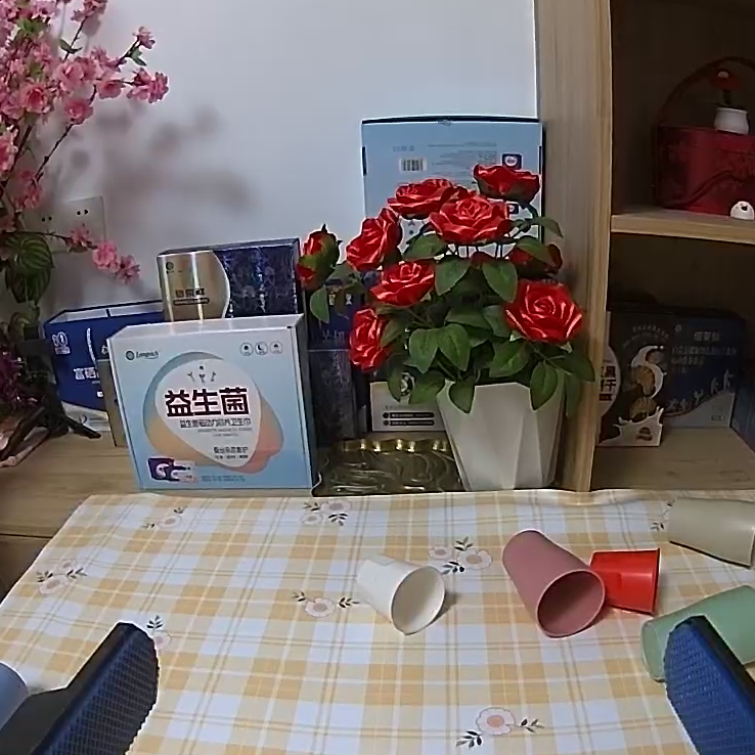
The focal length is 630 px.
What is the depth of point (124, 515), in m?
0.765
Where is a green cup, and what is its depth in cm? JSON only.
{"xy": [738, 615], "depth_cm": 46.9}
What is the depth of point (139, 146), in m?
0.938
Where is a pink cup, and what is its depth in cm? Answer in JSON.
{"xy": [573, 602], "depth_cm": 57.8}
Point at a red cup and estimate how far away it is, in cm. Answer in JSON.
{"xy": [629, 574], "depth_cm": 55.7}
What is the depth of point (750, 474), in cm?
87.2
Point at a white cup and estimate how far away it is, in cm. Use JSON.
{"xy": [408, 592], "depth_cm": 57.2}
